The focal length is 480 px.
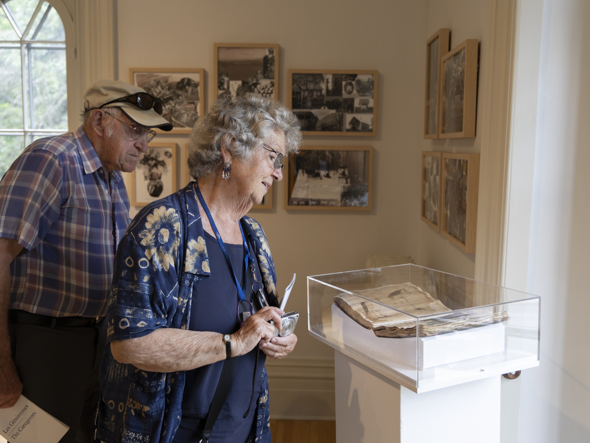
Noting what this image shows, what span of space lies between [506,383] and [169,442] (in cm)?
116

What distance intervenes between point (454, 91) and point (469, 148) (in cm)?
32

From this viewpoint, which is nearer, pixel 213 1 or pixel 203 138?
pixel 203 138

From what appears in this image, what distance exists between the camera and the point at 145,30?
309 cm

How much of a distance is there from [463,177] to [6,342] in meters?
1.84

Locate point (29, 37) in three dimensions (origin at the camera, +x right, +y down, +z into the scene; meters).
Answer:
(-1.94, -1.35, 3.49)

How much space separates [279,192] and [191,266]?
78.5 inches

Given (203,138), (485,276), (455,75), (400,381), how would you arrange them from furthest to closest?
(455,75), (485,276), (203,138), (400,381)

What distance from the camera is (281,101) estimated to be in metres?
3.14

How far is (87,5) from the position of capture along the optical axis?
3.08 metres

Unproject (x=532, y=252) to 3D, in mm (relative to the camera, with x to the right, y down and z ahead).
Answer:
(799, 105, 1610)

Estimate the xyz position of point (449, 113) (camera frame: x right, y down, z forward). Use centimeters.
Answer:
(72, -50, 223)

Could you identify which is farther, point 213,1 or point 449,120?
point 213,1

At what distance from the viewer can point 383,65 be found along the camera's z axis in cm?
309

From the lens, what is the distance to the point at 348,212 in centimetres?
320

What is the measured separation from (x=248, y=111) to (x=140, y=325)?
0.67 m

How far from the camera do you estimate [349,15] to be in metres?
3.06

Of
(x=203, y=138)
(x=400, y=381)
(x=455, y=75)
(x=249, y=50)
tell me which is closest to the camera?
(x=400, y=381)

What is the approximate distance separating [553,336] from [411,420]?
2.22 feet

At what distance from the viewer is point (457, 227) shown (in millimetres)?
2076

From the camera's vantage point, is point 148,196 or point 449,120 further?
point 148,196

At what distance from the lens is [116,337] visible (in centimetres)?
114

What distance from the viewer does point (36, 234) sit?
163 centimetres
